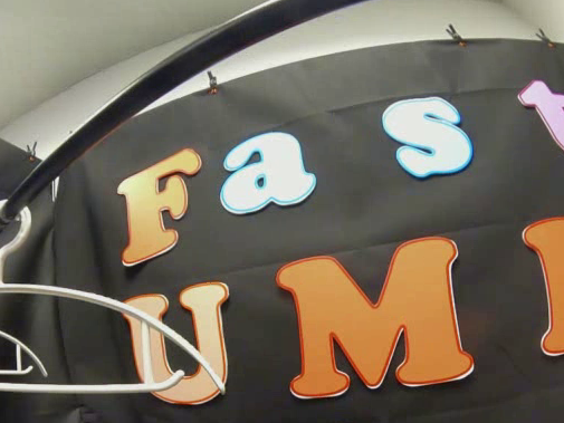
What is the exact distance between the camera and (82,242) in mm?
1006

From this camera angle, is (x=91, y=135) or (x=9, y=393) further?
(x=9, y=393)

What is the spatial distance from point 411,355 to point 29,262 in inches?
41.49

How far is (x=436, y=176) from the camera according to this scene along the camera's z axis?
2.578ft

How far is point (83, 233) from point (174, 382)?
95.2 cm

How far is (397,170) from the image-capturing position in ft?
2.70

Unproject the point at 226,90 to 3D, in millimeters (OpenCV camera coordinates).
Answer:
(-171, -471, 1148)

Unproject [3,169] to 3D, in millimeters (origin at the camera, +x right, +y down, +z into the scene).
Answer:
(-995, -243, 1028)

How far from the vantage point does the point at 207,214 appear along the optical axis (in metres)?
0.93

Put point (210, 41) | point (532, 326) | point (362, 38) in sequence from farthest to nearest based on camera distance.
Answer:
point (362, 38)
point (532, 326)
point (210, 41)

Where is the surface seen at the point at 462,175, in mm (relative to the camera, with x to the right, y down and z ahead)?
(423, -114, 766)

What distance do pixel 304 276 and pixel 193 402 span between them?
0.42m

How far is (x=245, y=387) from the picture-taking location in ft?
2.24

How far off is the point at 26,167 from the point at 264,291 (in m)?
1.08

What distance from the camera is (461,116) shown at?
2.761 feet

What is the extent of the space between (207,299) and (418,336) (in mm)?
490

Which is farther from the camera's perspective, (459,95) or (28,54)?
(28,54)

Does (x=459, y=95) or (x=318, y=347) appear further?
(x=459, y=95)

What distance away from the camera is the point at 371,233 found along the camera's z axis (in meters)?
0.77

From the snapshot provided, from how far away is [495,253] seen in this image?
2.175 ft

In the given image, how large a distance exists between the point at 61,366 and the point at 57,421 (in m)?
0.19

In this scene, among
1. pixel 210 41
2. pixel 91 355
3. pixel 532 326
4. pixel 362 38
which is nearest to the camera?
pixel 210 41

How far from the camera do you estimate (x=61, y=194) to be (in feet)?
3.62
